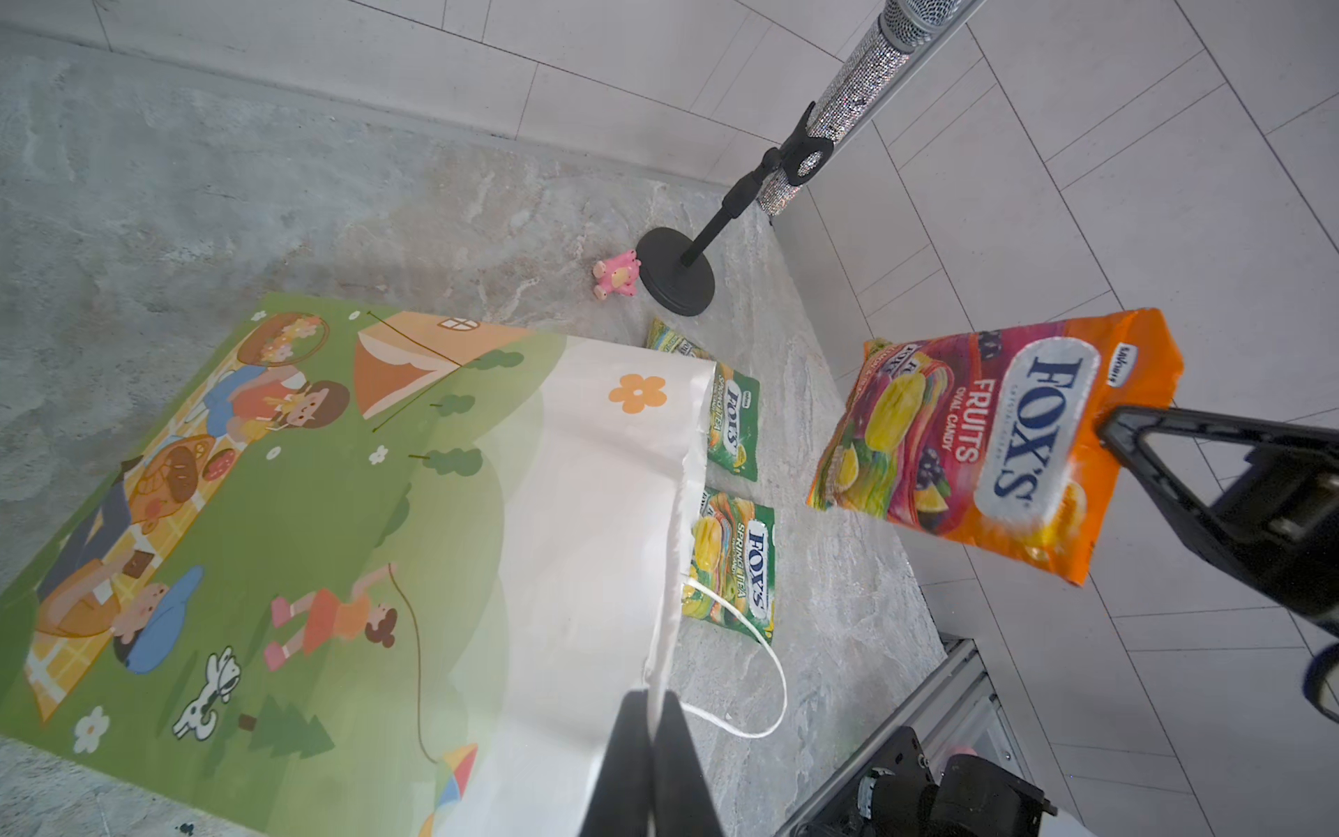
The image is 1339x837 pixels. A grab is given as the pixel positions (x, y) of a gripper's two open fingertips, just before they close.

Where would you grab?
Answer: [[605, 252], [628, 311]]

